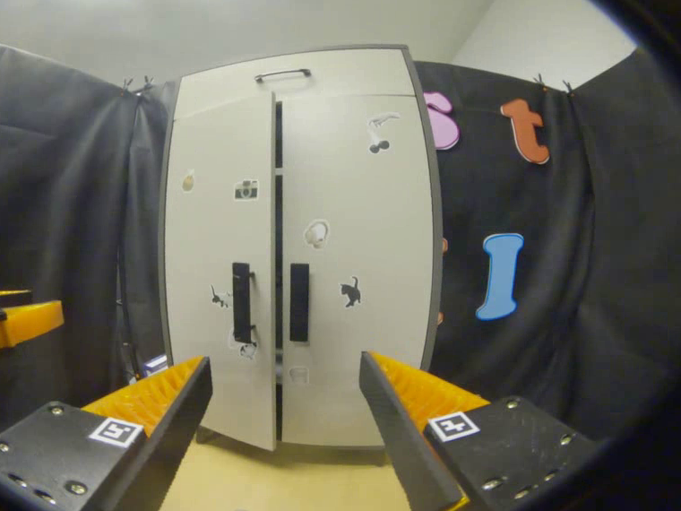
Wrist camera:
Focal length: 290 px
1. Determine the distance from the point at (126, 202) to the point at (423, 353). I need it in meters.
1.169
2. Is the point at (137, 346) less than 0.4 m away from where the picture was taken? (Y/N)
N
3. Who is nearer to the camera, the point at (423, 353) or the point at (450, 189)?
point at (423, 353)
4. Give me the depth of the point at (423, 158). I need it in meters.
0.457
5. How far into the scene is the point at (382, 344), counting from the camera in meters?
0.481
